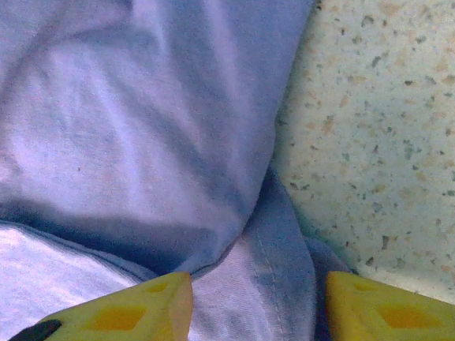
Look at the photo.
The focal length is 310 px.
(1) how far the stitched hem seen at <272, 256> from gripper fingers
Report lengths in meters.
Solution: 0.013 meters.
